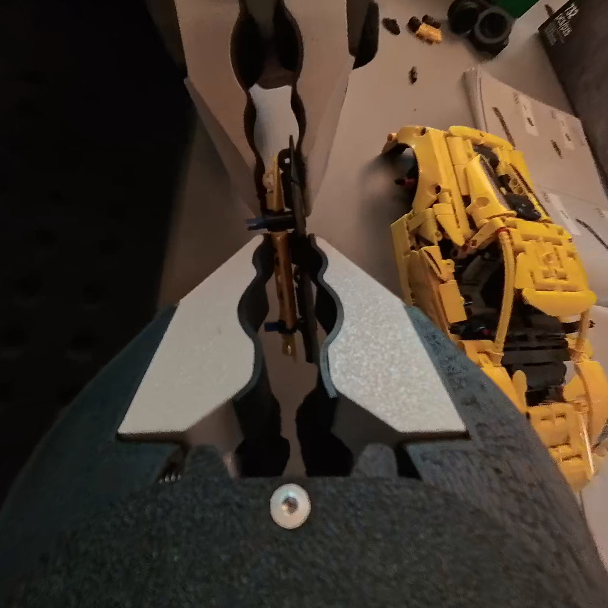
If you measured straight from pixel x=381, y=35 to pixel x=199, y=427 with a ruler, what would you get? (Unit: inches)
15.8 inches
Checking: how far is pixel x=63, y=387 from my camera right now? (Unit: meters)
0.137 meters
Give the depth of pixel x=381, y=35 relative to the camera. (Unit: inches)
12.5 inches
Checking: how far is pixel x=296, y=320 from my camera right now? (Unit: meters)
0.146 meters
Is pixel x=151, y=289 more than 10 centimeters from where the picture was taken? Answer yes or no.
yes
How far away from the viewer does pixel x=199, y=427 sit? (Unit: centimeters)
6.6 centimeters
